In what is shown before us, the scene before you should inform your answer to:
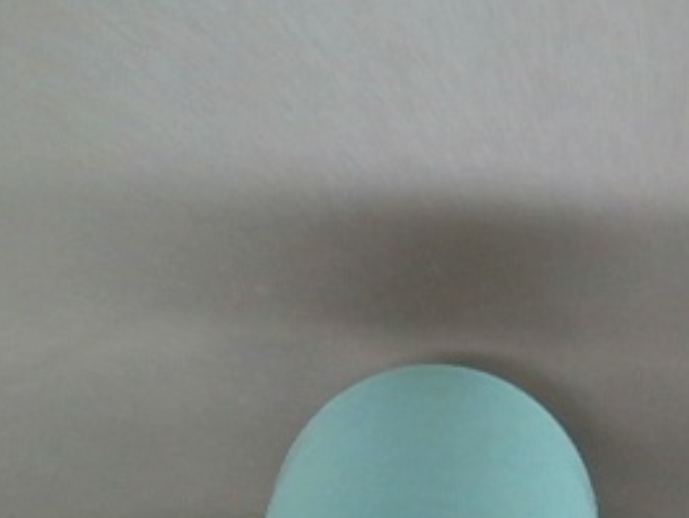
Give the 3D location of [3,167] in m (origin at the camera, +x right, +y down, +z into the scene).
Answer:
(-0.076, -0.020, 0.244)

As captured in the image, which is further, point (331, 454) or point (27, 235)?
point (27, 235)

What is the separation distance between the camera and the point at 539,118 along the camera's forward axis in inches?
8.99

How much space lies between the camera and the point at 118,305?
245mm

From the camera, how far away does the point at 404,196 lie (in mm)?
234

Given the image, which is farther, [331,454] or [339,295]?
[339,295]

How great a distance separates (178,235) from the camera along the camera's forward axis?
0.241 meters

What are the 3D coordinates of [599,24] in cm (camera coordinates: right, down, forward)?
(5.7, -5.2, 22.4)

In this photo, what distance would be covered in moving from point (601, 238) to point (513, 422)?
0.200 feet

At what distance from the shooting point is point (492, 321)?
0.235m

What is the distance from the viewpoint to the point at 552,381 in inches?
9.25

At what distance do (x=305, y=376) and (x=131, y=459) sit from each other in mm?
47

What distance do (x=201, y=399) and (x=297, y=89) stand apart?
7.6 cm

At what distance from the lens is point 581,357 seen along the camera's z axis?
233 mm

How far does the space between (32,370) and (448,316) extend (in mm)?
100

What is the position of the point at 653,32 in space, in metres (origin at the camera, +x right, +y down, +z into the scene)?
(0.070, -0.051, 0.223)

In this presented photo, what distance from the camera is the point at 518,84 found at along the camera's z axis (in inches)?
8.98

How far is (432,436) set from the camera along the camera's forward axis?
177 millimetres

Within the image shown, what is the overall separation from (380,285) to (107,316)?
65 mm

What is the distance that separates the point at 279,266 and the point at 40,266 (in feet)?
0.182
